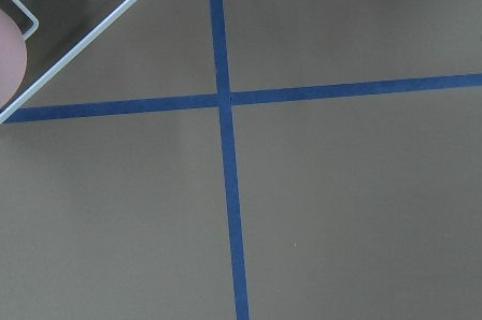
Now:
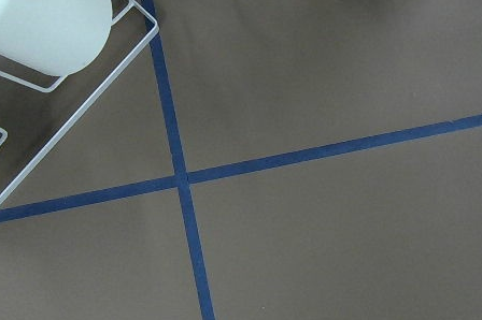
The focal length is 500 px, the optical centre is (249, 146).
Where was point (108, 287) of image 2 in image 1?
[133, 204]
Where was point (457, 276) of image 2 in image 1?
out of view
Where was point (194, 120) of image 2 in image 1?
[244, 36]
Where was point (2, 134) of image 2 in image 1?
[33, 23]
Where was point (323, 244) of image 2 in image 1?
[365, 185]
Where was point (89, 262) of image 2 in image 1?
[116, 176]
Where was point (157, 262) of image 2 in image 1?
[189, 184]
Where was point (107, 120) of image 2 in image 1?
[149, 24]
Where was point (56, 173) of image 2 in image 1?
[88, 75]
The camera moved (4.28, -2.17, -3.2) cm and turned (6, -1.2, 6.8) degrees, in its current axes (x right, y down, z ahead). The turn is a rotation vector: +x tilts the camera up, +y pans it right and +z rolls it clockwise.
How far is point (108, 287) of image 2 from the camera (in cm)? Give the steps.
In image 1: (133, 204)
Lens distortion: small
Without the rotation = (133, 204) rotated by (-6, 1.2, -6.8) degrees = (153, 270)
Disparity in x = 153 − 108 = 45 px
Pixels from centre = 153 − 249 = -96 px
Depth = (focal length × move right − pixels from centre × move ahead) ÷ disparity = (500 × 4.28 − (-96) × (-3.2)) ÷ 45 = (2140 − 307.2) ÷ 45 = 1832.8 ÷ 45 = 40.7 cm
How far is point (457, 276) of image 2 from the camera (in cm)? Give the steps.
In image 1: out of view, so can't triangulate
Estimated depth ≈ 41.9 cm
